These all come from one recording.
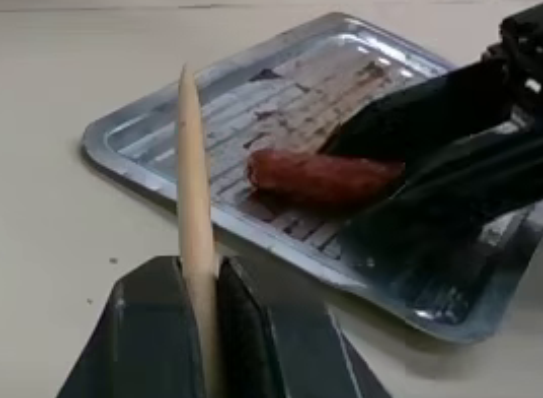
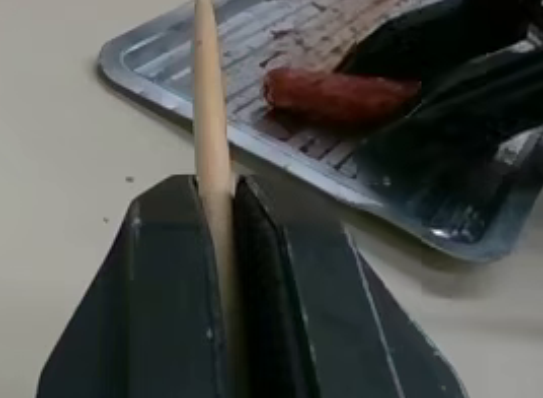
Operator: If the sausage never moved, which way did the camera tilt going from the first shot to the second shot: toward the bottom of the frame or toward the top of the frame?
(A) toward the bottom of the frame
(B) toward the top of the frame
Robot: A
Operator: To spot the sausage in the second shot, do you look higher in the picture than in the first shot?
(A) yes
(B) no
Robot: A
